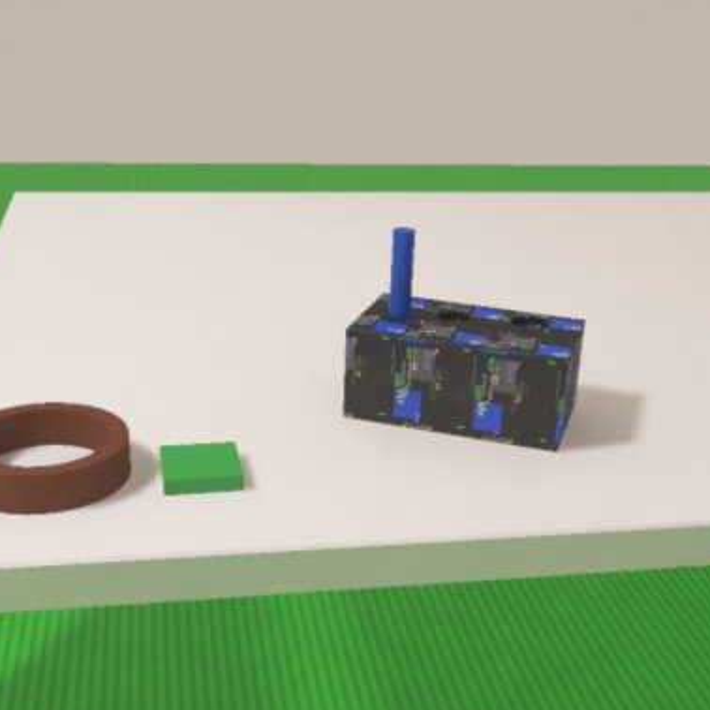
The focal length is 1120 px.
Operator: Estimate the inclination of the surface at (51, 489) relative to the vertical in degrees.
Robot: Around 0°.
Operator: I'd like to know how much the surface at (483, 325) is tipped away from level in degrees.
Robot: Around 0°.
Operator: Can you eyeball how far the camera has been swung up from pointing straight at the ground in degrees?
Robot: Around 69°.
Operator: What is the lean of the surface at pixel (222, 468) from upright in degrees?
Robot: Around 88°.
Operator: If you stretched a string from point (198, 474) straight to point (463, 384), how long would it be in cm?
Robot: Around 18 cm.
